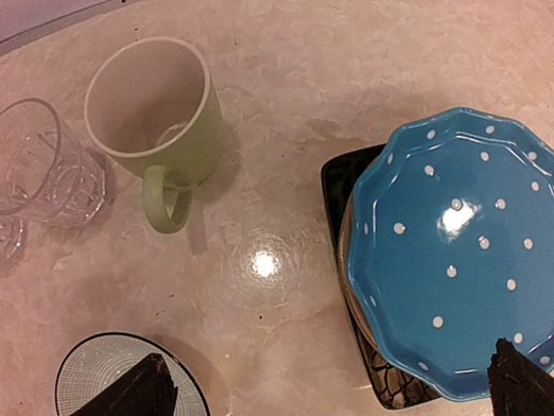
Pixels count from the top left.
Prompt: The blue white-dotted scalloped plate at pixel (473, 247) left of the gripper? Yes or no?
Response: No

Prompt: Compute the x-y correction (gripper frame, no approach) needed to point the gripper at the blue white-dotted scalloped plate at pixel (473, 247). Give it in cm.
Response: 9.8 cm to the right / 5.0 cm down

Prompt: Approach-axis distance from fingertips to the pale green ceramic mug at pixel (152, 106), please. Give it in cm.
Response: 19.8 cm

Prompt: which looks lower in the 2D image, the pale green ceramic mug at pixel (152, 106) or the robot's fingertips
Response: The robot's fingertips

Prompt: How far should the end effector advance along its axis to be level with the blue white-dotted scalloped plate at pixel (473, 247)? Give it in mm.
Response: 130 mm

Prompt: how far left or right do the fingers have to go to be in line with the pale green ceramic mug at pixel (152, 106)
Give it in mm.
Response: 130 mm to the left

